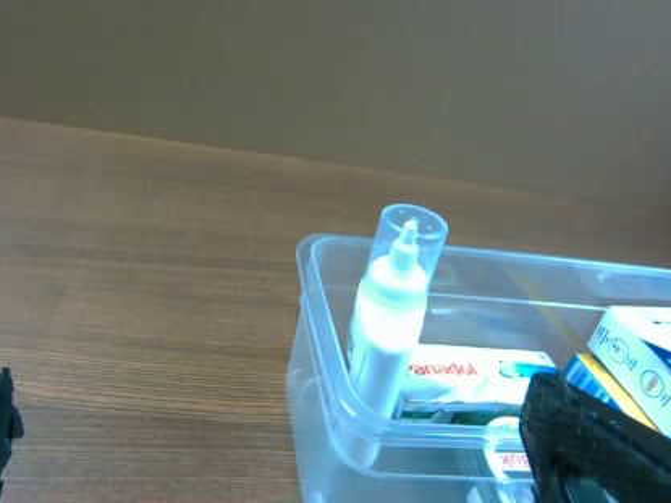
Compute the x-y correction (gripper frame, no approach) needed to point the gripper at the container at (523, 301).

164 mm to the right, then 129 mm down.

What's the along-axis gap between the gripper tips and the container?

210 mm.

